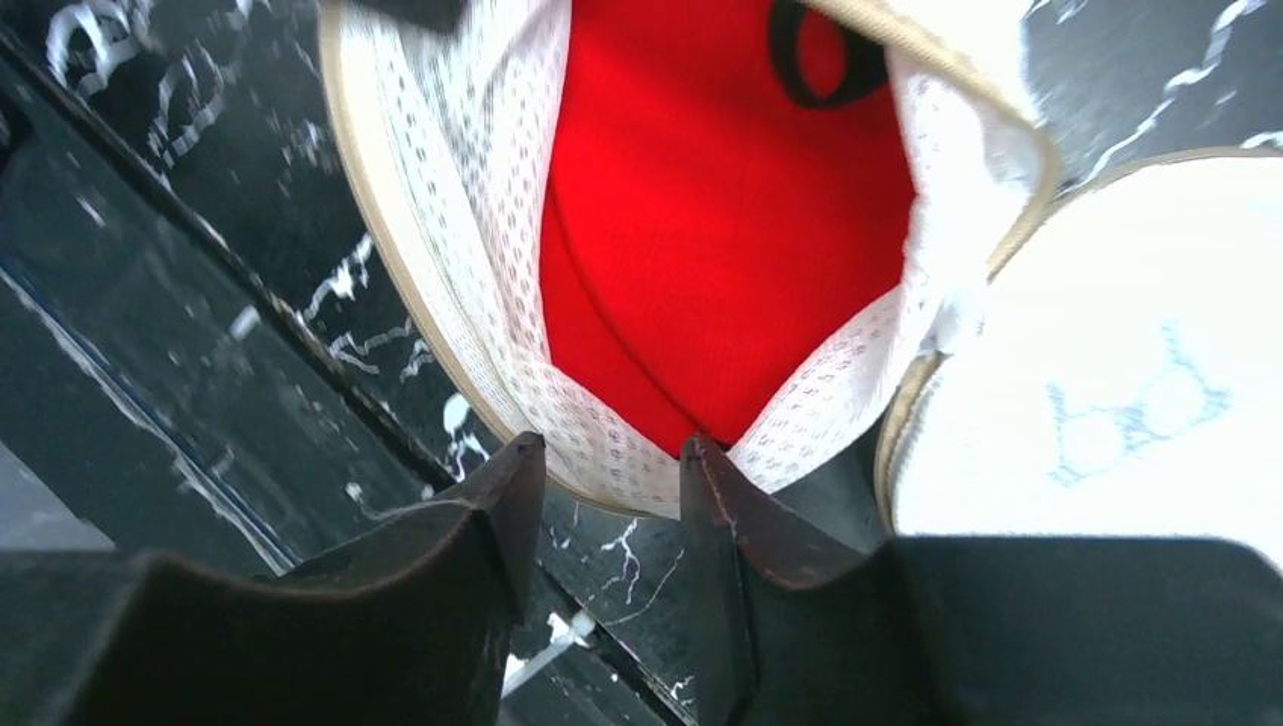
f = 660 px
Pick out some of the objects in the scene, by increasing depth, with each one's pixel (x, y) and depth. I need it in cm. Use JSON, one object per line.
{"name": "red fabric", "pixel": [705, 229], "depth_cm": 18.9}
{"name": "white round lid", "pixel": [1123, 377], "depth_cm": 21.0}

